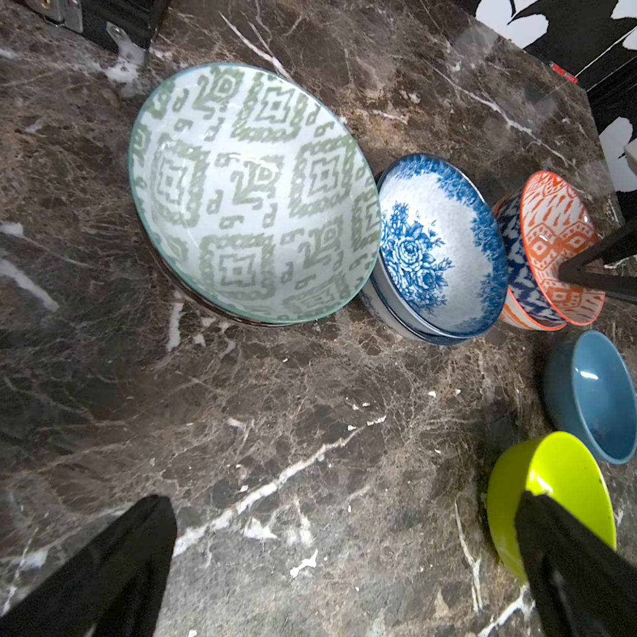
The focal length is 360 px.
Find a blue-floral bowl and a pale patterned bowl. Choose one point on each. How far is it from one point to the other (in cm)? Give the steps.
Blue-floral bowl: pixel (440, 250), depth ≈ 27.8 cm
Pale patterned bowl: pixel (253, 184), depth ≈ 20.5 cm
Difference across the image ≈ 12.9 cm
Depth difference = 27.8 − 20.5 = 7.3 cm
Total distance = √(difference across the image² + depth difference²) = √(12.9² + 7.3²) = 14.8 cm
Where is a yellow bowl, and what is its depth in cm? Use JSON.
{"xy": [550, 465], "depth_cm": 29.4}
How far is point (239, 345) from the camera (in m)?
0.214
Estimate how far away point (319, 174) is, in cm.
20.7
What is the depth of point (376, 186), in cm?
19.3
